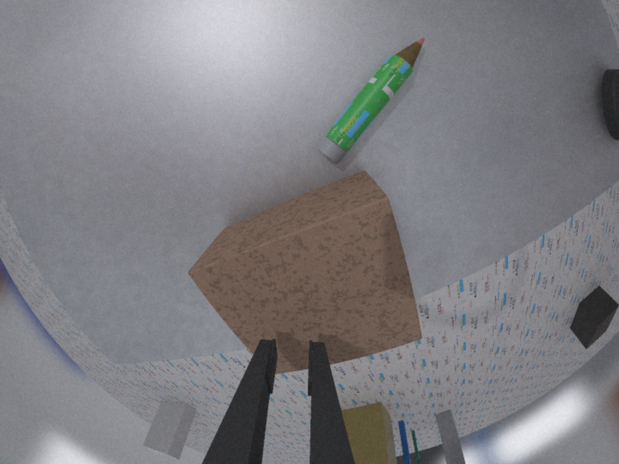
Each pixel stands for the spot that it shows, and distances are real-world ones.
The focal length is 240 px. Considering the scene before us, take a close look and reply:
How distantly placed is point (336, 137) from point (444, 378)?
2007 mm

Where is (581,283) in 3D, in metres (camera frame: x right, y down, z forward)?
(2.149, 0.404, 1.027)

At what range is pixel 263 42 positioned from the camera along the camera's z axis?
126mm

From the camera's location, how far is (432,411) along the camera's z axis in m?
1.697

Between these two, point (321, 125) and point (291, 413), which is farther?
point (291, 413)

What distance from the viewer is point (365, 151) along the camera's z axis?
0.508 ft

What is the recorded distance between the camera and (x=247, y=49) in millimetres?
128

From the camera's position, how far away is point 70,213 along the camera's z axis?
18.8cm

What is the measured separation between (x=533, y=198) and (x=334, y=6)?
22.7cm

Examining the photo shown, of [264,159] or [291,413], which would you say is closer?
[264,159]

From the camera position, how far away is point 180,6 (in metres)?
0.109

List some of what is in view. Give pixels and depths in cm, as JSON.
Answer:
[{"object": "box", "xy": [315, 276], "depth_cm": 12.1}, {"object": "marker", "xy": [369, 103], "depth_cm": 12.6}]

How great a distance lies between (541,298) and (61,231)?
7.011 feet

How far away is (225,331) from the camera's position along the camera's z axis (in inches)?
9.33

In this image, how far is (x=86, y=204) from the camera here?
0.183 m

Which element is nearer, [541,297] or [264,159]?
[264,159]

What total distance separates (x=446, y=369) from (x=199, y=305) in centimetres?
183.0

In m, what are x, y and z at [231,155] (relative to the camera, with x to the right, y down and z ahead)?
(-0.055, -0.053, 0.160)
